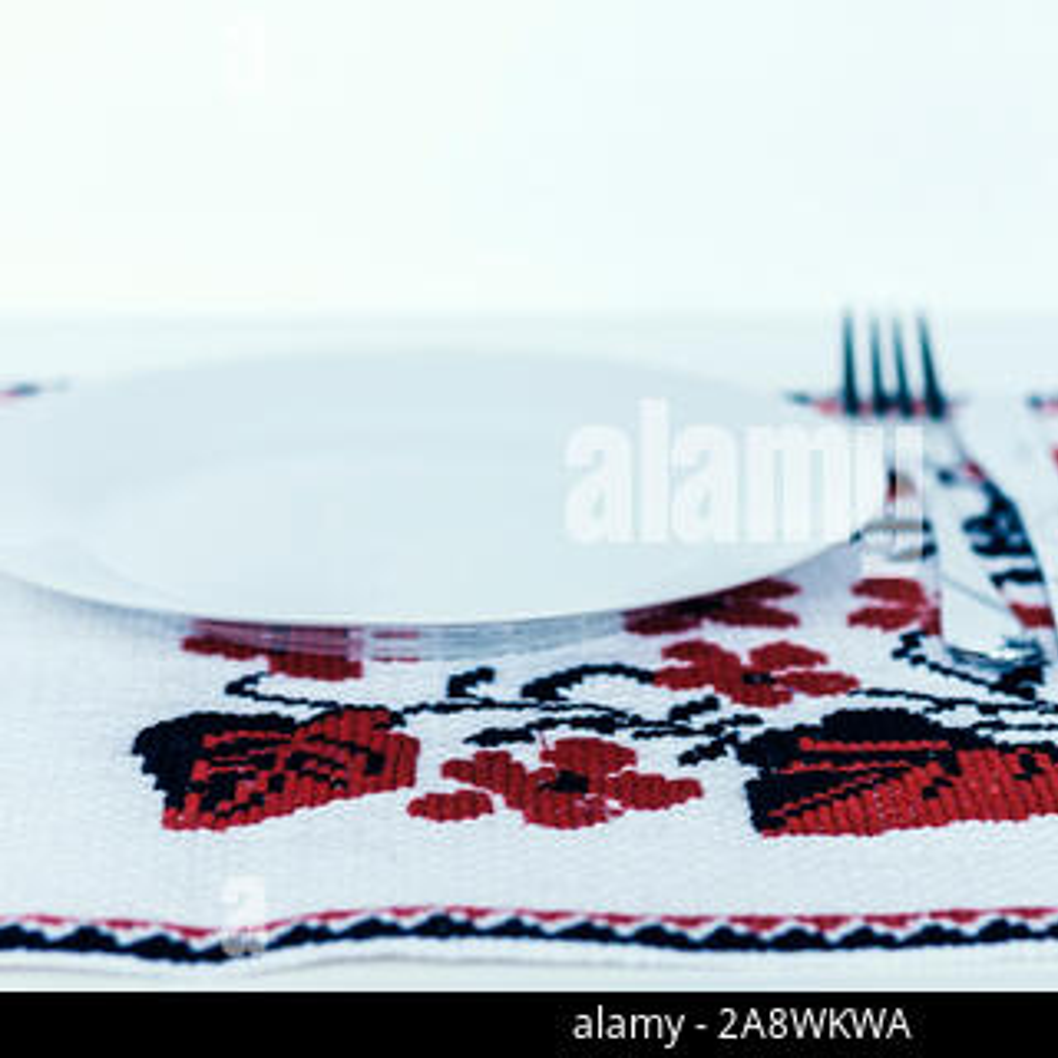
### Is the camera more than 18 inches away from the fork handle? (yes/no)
yes

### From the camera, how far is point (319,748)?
25.9 inches

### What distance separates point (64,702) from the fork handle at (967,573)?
8.5 inches

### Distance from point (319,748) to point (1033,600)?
7.2 inches

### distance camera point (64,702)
26.5 inches

